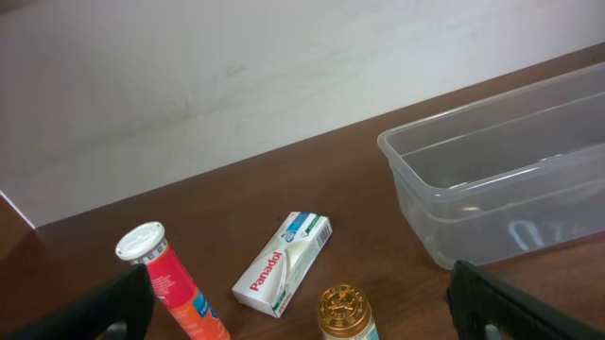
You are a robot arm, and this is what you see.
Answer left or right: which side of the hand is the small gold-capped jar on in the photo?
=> right
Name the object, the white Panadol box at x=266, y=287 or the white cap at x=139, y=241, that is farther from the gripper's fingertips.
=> the white Panadol box
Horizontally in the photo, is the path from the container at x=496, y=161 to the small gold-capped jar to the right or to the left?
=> left
